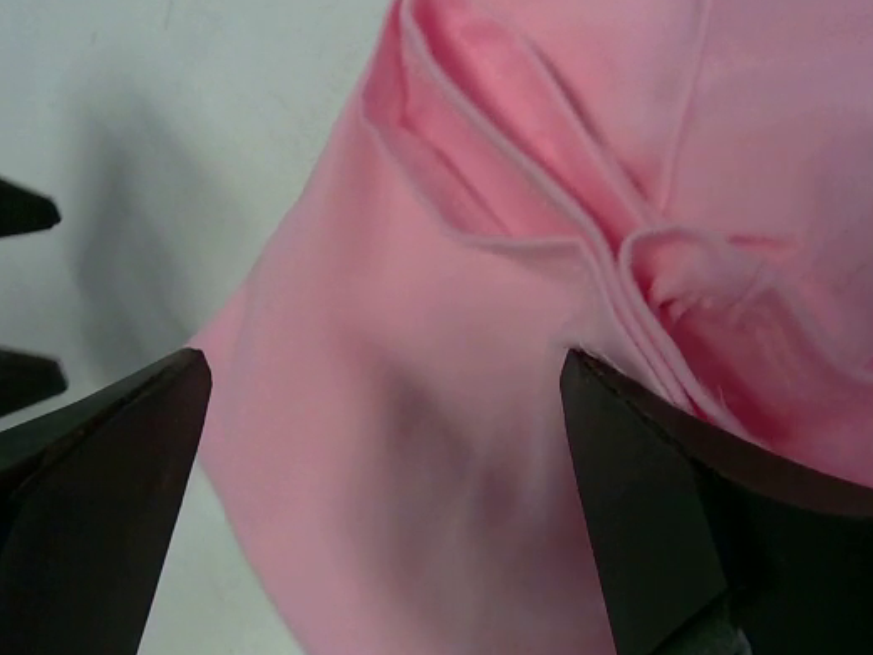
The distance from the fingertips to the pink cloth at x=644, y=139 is 0.082 meters.
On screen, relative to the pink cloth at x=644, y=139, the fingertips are lower.
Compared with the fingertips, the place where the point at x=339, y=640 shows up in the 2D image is lower.
